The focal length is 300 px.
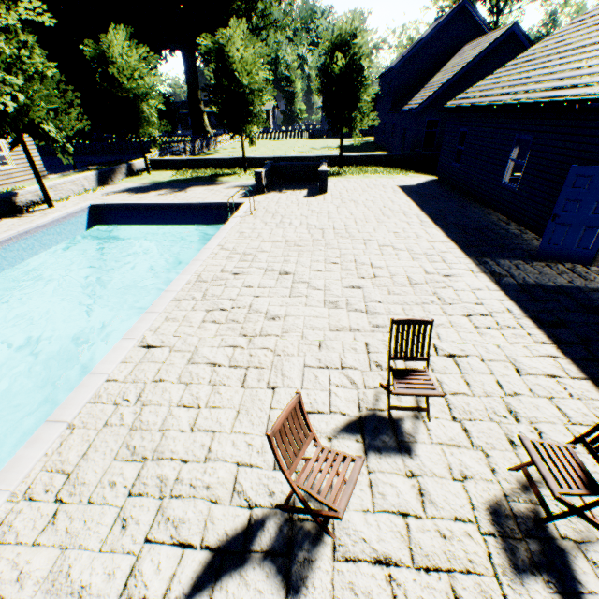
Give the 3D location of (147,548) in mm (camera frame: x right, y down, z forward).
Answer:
(-1385, 2271, 2727)

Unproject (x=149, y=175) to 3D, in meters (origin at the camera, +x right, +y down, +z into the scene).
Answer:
(-10.53, -8.70, 21.00)

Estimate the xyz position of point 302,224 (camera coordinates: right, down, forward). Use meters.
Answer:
(0.12, -2.69, 10.70)

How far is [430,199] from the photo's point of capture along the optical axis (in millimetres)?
13109

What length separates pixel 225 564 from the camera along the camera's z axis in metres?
2.62

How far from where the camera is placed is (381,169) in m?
19.6

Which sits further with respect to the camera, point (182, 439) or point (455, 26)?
point (455, 26)

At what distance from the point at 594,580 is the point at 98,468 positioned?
189 inches

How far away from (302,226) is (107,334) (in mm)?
7007

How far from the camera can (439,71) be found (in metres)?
24.9

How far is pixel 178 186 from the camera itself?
17203 mm

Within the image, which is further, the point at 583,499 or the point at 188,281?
the point at 188,281

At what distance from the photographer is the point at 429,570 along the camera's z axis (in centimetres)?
254

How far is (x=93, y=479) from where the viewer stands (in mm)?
3268

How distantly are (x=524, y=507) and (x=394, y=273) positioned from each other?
199 inches

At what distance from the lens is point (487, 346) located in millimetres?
4914

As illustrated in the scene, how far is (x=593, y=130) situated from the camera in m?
7.20

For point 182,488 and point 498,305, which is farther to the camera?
point 498,305

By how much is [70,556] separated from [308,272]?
5999 mm

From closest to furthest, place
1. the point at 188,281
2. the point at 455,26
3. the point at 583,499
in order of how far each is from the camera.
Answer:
the point at 583,499 → the point at 188,281 → the point at 455,26

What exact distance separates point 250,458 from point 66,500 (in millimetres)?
1891

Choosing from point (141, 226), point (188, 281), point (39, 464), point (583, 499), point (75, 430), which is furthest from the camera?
point (141, 226)

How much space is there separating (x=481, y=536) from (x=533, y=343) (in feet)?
11.2
